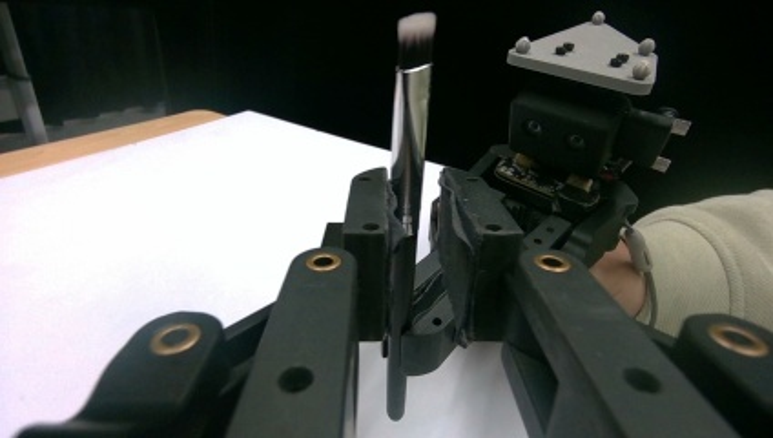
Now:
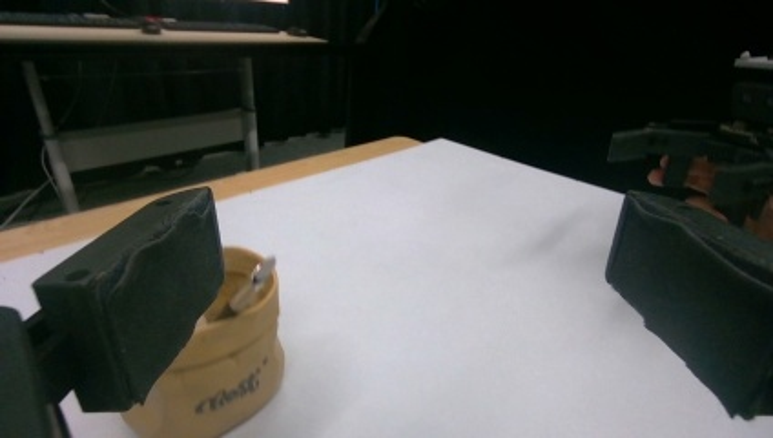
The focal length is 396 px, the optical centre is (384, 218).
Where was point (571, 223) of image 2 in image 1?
hidden
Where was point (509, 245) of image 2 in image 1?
[298, 245]
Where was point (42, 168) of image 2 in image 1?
out of view
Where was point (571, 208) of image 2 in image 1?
hidden
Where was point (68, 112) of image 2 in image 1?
out of view
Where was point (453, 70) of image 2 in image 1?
[279, 32]
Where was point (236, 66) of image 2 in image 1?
out of view
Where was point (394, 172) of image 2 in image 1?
[169, 157]
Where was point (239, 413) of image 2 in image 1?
out of view
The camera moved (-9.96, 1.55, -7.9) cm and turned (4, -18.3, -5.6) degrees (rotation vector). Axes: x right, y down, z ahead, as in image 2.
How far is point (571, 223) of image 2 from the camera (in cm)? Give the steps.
Same point in image 1: hidden, so can't triangulate
Depth ≈ 48.1 cm
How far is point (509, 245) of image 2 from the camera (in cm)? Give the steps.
Same point in image 1: (298, 245)
Lens distortion: small
Corrected for the turn = (298, 245) rotated by (-4, 18.3, 5.6) degrees = (422, 270)
Shift in x = 422 - 509 = -87 px
Pixels from centre = 422 - 384 = 38 px
Depth = (focal length × move right - pixels from centre × move ahead) / shift = (396 × (-9.96) - 38 × (-7.9)) / (-87) = (-3944.16 - (-300.2)) / (-87) = -3643.96 / (-87) = 41.9 cm
